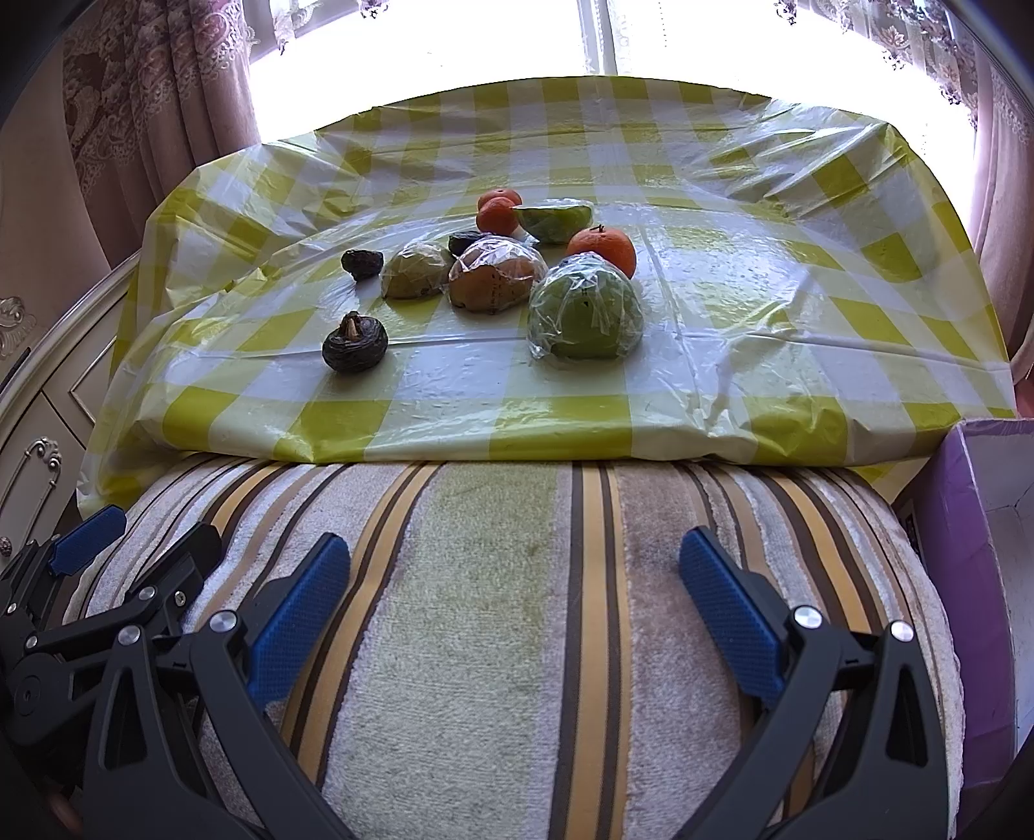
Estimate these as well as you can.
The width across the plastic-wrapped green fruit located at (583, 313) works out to 2 inches.
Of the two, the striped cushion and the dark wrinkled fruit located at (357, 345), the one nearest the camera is the striped cushion.
